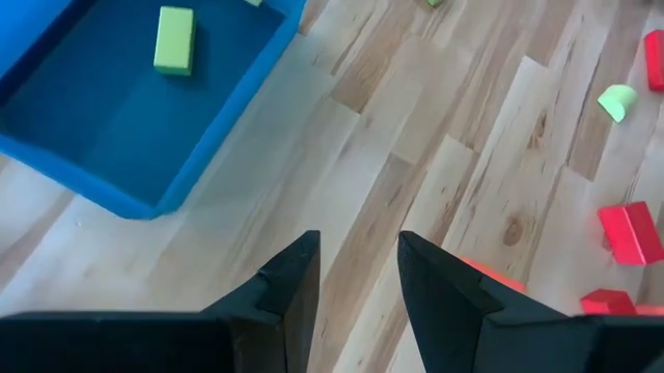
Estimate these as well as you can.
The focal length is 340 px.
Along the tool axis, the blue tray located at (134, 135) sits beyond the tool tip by 20.2 centimeters.
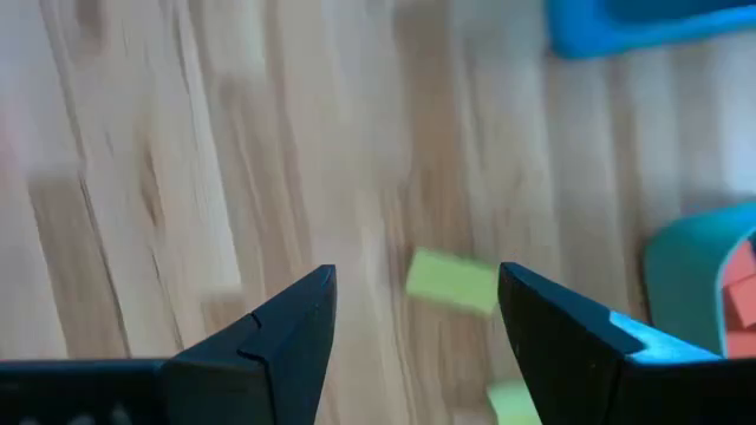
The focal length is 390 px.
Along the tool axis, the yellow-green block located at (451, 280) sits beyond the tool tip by 12.4 centimeters.
